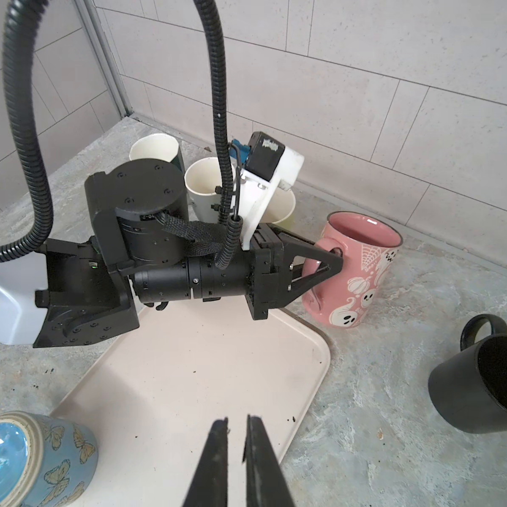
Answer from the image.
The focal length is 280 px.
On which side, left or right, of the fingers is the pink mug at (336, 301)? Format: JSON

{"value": "right"}

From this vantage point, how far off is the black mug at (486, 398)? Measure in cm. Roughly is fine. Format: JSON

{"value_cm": 27}

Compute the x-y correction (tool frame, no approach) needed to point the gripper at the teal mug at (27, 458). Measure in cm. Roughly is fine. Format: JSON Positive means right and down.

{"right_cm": -19, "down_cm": 17}

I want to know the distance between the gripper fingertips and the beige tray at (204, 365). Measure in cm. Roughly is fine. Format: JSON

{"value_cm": 32}

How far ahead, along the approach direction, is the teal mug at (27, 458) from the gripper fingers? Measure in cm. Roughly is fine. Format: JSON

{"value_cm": 10}

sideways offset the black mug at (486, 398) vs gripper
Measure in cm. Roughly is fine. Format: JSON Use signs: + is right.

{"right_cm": 24}

